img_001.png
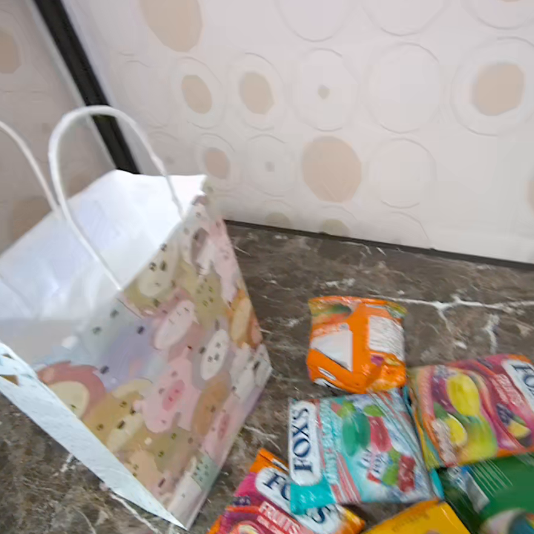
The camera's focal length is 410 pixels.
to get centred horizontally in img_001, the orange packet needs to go left.
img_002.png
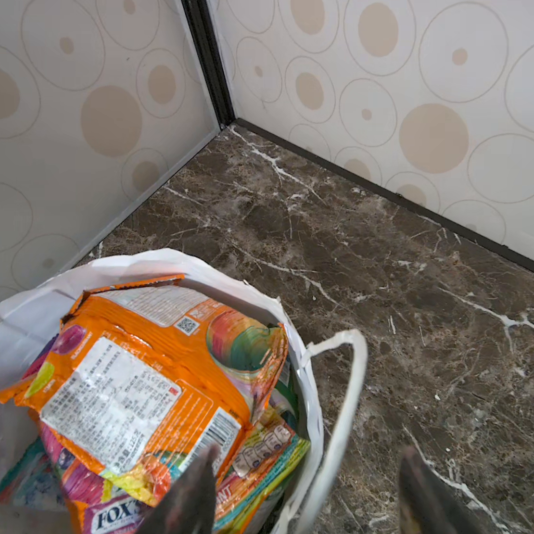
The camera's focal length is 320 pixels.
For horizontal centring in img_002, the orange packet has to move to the right.
